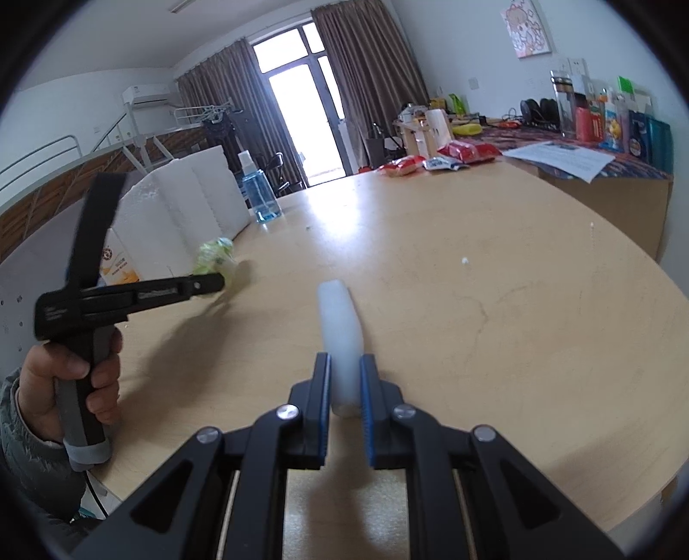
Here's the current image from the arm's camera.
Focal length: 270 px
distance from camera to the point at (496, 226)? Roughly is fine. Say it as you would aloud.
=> eight inches
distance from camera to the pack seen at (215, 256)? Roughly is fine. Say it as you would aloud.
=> nine inches
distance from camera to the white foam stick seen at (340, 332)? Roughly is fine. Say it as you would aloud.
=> six inches
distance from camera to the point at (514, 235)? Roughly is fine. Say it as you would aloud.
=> seven inches
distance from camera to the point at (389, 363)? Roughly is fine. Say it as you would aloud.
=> five inches
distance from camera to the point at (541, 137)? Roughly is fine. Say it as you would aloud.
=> twenty inches
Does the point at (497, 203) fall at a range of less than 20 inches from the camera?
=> yep
